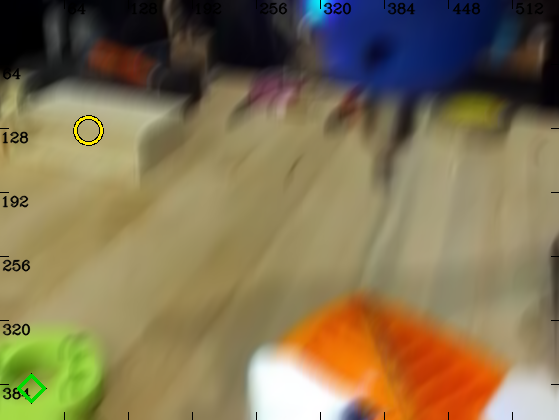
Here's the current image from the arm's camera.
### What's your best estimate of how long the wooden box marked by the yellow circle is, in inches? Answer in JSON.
{"estimate_in": 8.4}

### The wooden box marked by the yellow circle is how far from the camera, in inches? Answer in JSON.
{"estimate_in": 27.1}

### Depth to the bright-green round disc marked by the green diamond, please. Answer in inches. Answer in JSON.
{"estimate_in": 15.3}

